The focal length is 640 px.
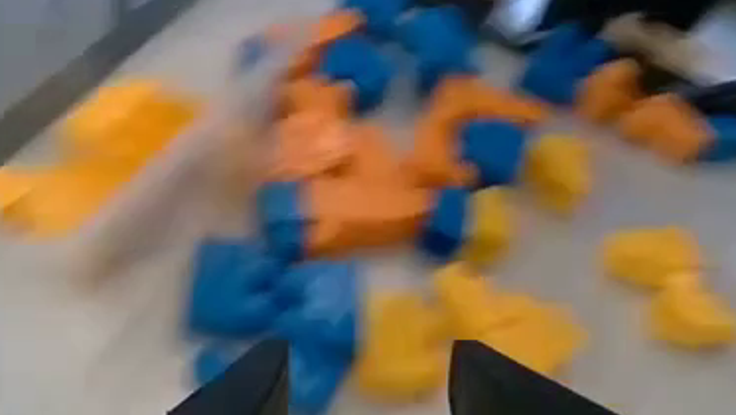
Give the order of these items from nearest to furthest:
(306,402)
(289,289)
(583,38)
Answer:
1. (306,402)
2. (289,289)
3. (583,38)

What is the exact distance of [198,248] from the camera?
420 mm

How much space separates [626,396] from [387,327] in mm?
186

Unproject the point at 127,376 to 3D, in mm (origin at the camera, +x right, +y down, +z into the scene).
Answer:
(-153, 107, 384)

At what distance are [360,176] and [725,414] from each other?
0.314 meters

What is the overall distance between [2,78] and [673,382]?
1.773 feet

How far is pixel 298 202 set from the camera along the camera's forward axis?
46.7 cm

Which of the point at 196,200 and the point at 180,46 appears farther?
the point at 180,46

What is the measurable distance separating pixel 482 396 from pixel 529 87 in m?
0.611

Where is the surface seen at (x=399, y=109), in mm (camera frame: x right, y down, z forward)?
(27, -90, 609)

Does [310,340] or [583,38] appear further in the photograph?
[583,38]

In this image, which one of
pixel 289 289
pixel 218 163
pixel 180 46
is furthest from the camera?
pixel 180 46

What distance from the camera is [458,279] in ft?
1.507

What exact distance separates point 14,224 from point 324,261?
0.217 m

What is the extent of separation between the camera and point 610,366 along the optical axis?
0.479 m

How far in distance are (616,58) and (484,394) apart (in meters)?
0.694

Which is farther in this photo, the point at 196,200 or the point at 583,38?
the point at 583,38

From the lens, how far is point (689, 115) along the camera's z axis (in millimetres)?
660

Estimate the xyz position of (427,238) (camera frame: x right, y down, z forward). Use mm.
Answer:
(43, 24, 496)

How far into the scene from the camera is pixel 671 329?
1.629ft

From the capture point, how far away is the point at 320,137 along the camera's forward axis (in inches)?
20.38

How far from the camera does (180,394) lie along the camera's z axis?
0.385 meters

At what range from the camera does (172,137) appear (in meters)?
0.448
